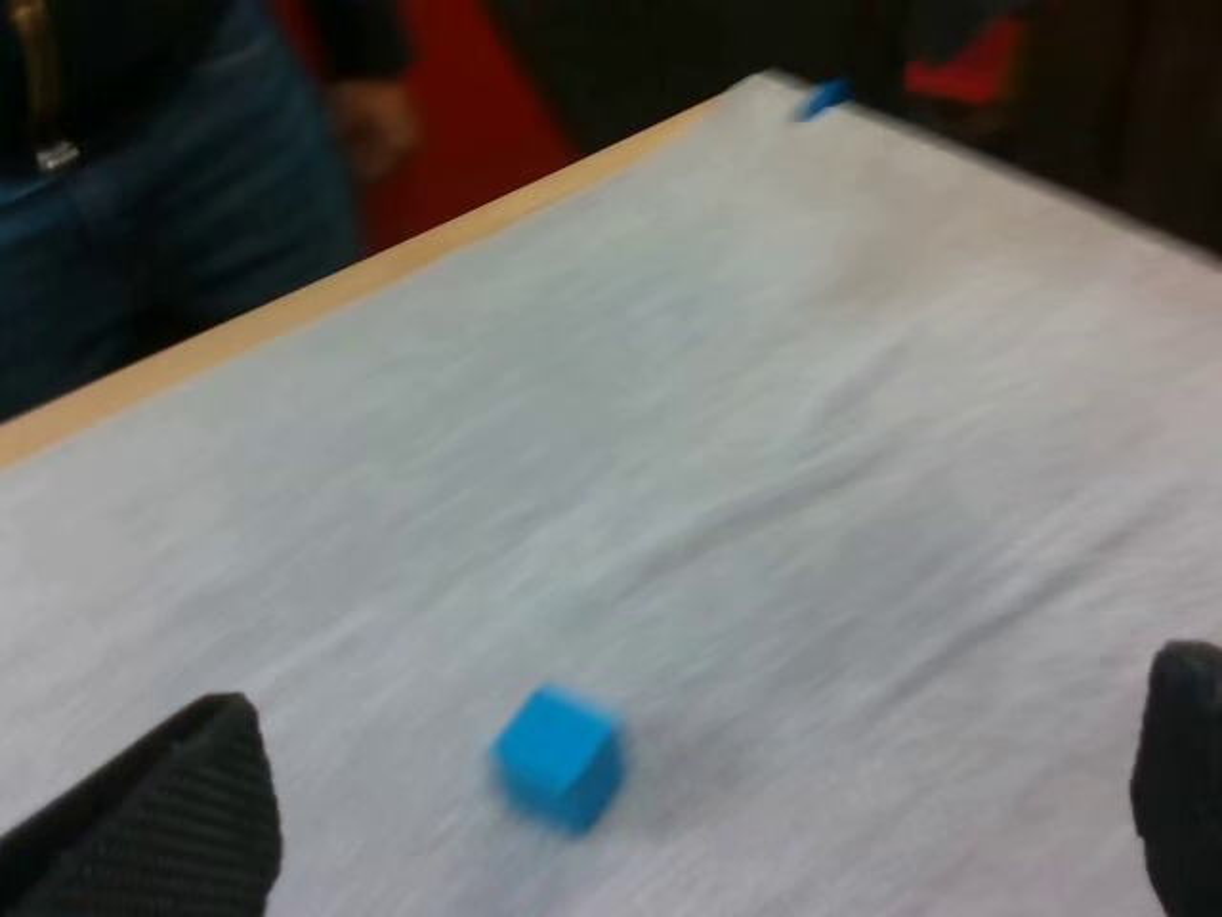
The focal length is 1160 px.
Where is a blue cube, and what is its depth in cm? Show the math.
Position in the image: (560, 755)
Edge pixels: (504, 727), (615, 791)
Apparent size = sqrt((615 - 504)^2 + (791 - 727)^2) = 128 px
True size ≈ 5.1 cm
Depth = focal length * true size / apparent size = 1160 * 5.1 / 128 = 46.2 cm
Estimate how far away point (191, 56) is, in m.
0.732
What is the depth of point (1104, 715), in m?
0.455
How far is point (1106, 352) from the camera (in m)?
0.626
